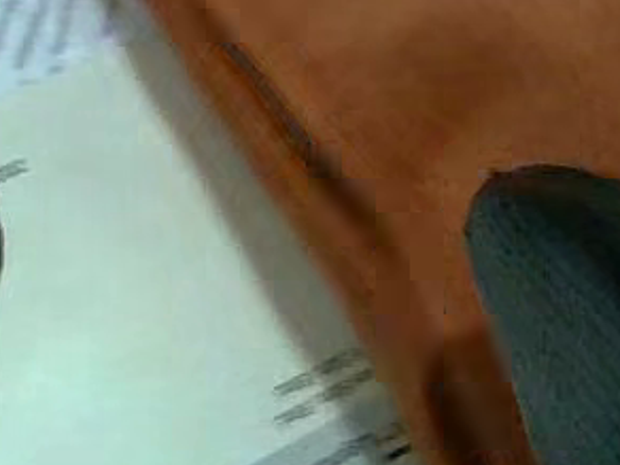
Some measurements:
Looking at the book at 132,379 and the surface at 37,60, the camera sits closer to the book at 132,379.
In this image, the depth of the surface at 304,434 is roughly 245 millimeters.
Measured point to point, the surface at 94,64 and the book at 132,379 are 114 millimeters apart.
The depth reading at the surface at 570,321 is 84 millimeters.
